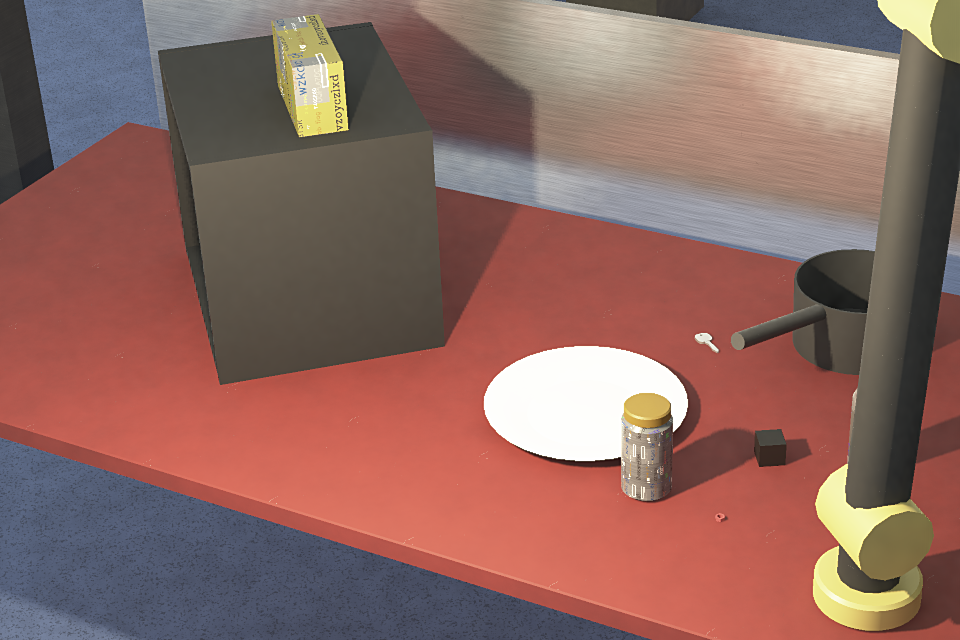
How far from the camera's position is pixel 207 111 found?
2361mm

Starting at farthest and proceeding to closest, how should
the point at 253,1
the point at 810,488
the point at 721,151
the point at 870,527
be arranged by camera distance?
the point at 253,1 → the point at 721,151 → the point at 810,488 → the point at 870,527

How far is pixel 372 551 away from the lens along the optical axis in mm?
2122

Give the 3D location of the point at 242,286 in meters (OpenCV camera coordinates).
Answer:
(-0.307, -0.043, 2.328)

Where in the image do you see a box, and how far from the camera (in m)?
(310,75), 2.244 m

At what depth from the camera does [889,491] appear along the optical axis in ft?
6.108

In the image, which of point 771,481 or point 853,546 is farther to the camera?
point 771,481

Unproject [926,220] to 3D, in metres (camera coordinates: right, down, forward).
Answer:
(0.422, -0.094, 1.700)

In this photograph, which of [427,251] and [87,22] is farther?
[87,22]

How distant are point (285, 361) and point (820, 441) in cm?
70.8

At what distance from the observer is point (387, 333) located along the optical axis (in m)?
2.420

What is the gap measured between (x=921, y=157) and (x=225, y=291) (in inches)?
39.12

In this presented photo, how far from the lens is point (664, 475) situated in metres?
2.122

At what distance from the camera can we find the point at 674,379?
232.5 centimetres

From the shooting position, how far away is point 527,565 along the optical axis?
204.9cm

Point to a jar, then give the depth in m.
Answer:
(646, 446), 2.092 m

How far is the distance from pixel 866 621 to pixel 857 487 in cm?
15.6

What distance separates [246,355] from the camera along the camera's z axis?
2381mm

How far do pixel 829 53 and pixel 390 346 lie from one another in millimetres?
747
